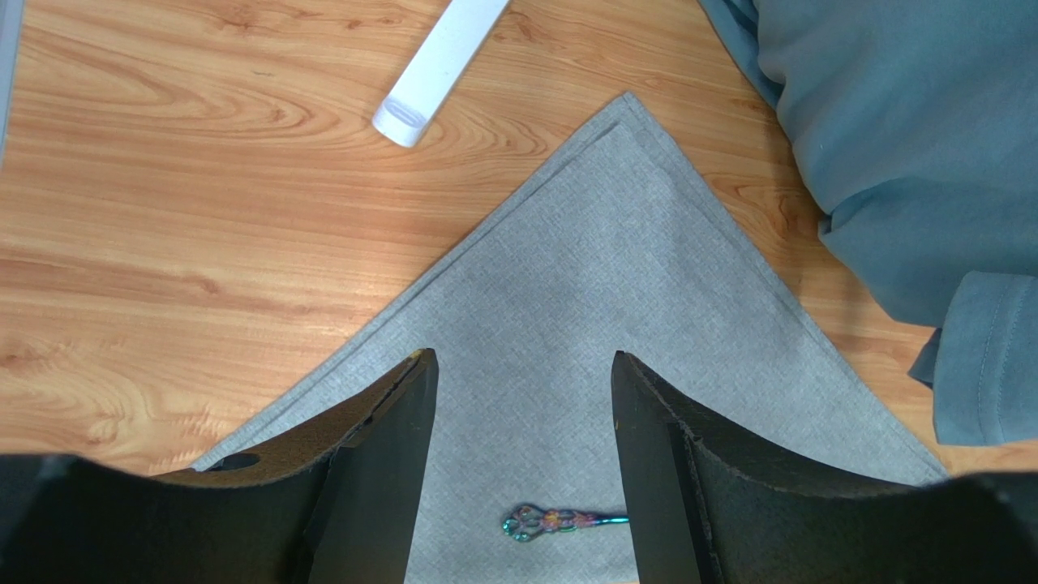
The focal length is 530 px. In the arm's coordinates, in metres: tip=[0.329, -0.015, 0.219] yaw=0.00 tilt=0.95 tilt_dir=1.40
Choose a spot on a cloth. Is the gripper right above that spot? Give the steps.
Cloth: at (611, 264)
Spot straight below the gripper: (455, 342)
Error right in the image: about 0.110 m
Error up in the image: about 0.056 m
Image right, in the arm's axes = (cos(yaw), sin(yaw)) = (cos(0.00), sin(0.00)) = (1.000, 0.000)
Image up, in the arm's axes = (-sin(yaw), cos(yaw)) = (0.000, 1.000)
Move = error right * image right + error up * image up = 0.110 * (1.000, 0.000) + 0.056 * (0.000, 1.000) = (0.110, 0.056) m
Target = tip + move = (0.329, -0.015) + (0.110, 0.056) = (0.439, 0.041) m
Distance to move = sqrt(0.110^2 + 0.056^2) = 0.123 m
Lined up (within 0.02 m)? 0.123 >= 0.02, so no
